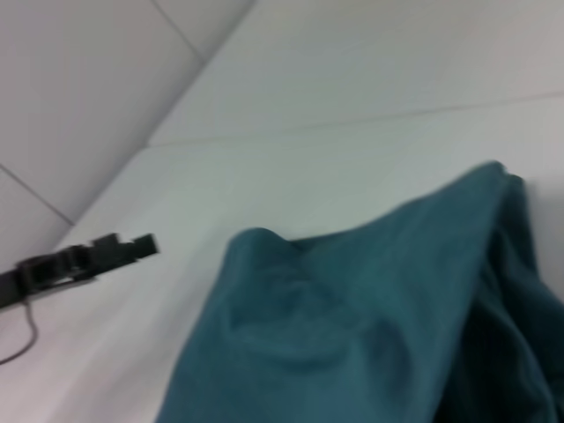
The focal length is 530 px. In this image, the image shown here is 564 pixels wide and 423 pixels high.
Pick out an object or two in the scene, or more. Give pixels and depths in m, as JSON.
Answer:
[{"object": "shirt", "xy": [352, 326], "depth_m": 0.353}]

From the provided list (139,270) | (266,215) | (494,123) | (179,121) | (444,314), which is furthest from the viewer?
(179,121)

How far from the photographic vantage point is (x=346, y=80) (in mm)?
609

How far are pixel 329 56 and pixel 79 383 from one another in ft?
1.546

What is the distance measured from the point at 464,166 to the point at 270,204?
0.653 feet

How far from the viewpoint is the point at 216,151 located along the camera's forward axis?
0.700m

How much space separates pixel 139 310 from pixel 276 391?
0.241 metres

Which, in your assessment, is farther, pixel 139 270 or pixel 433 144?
pixel 139 270

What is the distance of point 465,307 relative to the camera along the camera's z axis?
12.28 inches

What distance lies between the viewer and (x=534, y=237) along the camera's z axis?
1.078ft

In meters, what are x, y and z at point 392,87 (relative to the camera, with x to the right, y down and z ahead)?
(0.106, -0.127, 0.540)

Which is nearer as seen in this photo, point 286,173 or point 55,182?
point 286,173

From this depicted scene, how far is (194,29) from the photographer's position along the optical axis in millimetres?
1023

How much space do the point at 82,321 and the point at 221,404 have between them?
0.969 ft

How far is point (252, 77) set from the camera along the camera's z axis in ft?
2.608

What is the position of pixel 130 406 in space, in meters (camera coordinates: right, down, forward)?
(-0.131, 0.161, 0.451)

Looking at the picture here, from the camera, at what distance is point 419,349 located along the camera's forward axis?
0.312 m

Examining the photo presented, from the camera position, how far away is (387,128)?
1.640 ft
